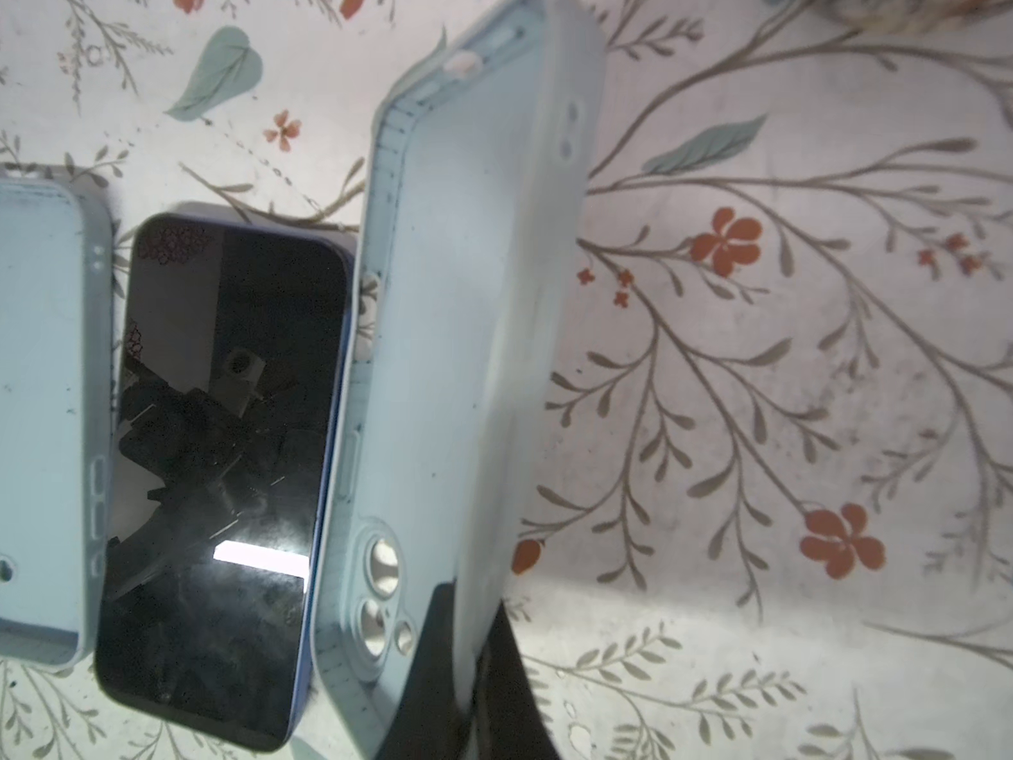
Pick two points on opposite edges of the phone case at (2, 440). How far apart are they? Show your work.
Actual size: about 15.4 cm
Opposite edges: (2, 178), (2, 655)
Size in pixels = 655 - 178 = 477 px
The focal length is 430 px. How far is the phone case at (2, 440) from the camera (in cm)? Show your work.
Depth = focal length * actual size / size in pixels = 430 * 15.4 / 477 = 13.9 cm
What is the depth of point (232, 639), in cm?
14.2
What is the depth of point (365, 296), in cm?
12.5
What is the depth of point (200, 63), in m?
0.130
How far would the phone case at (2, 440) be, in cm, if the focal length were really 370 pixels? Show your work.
Depth = focal length * actual size / size in pixels = 370 * 15.4 / 477 = 11.9 cm
